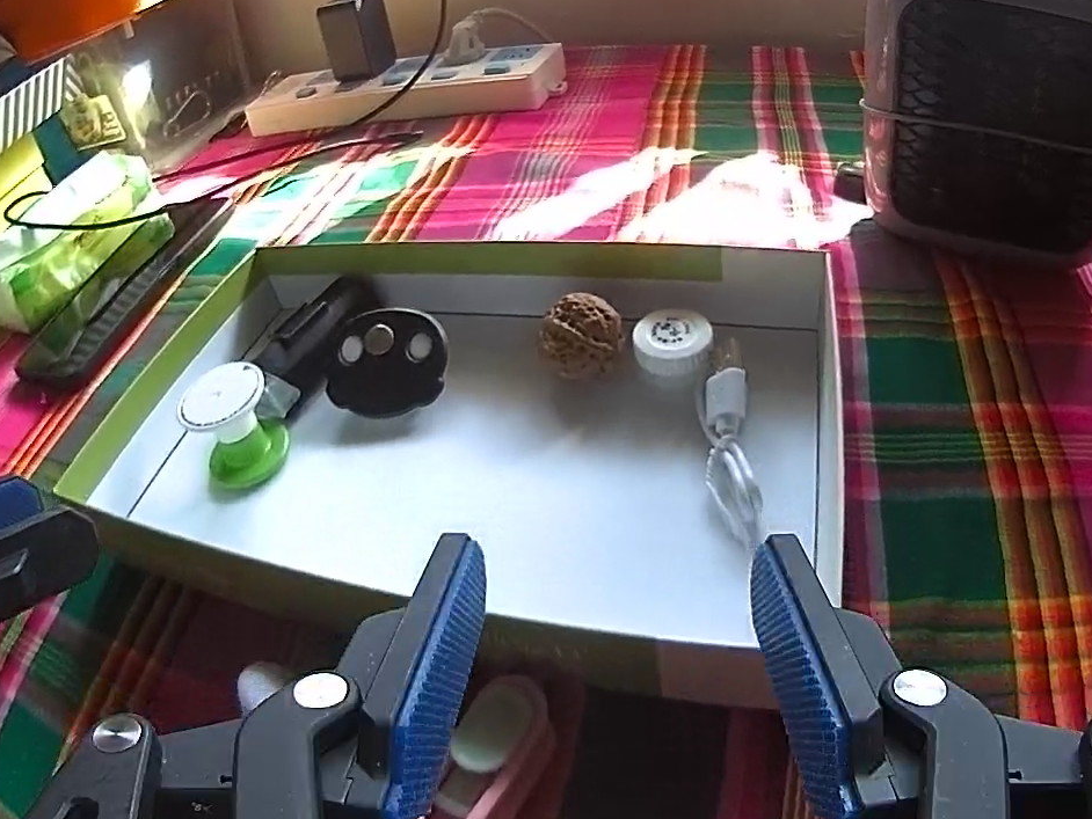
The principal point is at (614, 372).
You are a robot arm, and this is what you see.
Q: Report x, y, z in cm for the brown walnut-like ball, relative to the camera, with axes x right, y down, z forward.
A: (-1.0, -1.3, 23.3)
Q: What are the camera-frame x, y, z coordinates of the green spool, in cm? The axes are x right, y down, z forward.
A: (-12.7, 1.8, 21.8)
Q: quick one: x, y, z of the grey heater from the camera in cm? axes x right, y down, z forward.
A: (14.7, -10.1, 22.9)
